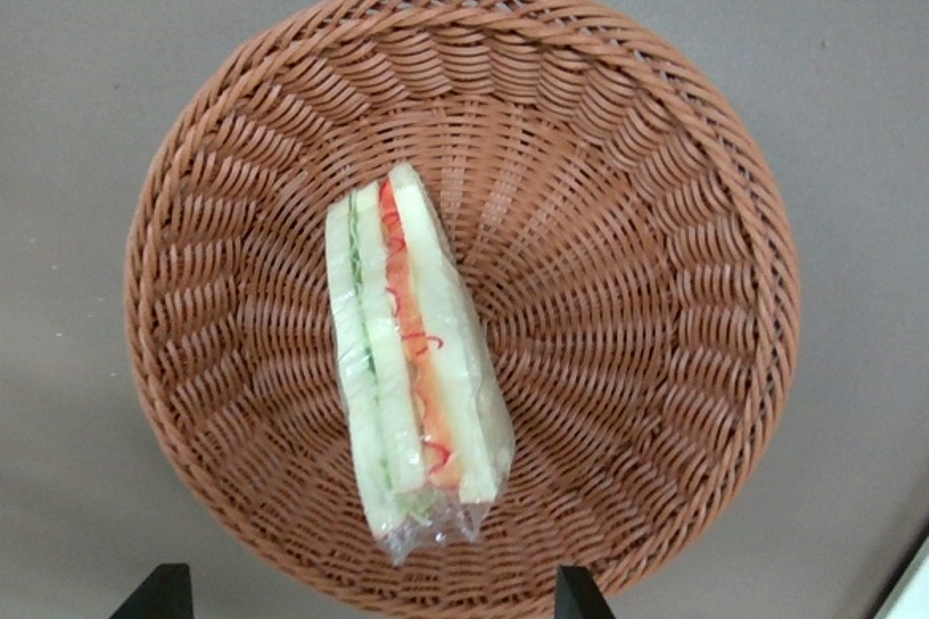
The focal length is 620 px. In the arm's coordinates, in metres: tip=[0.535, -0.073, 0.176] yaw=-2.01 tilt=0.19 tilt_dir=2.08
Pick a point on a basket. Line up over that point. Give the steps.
Basket: pixel (605, 194)
Going straight down, the gripper lands at: (405, 482)
Error right in the picture: about 0.079 m
Error up in the picture: about 0.091 m
Picture right, in the arm's axes = (cos(yaw), sin(yaw)) = (cos(-2.01), sin(-2.01)) = (-0.425, -0.905)
Picture up, in the arm's axes = (-sin(yaw), cos(yaw)) = (0.905, -0.425)
Move = error right * picture right + error up * picture up = 0.079 * (-0.425, -0.905) + 0.091 * (0.905, -0.425) = (0.049, -0.110) m
Goal = tip + move = (0.535, -0.073) + (0.049, -0.110) = (0.584, -0.183) m
Length of the move = sqrt(0.049^2 + (-0.110)^2) = 0.120 m
Lined up already (within 0.02 m)? 0.120 >= 0.02, so no
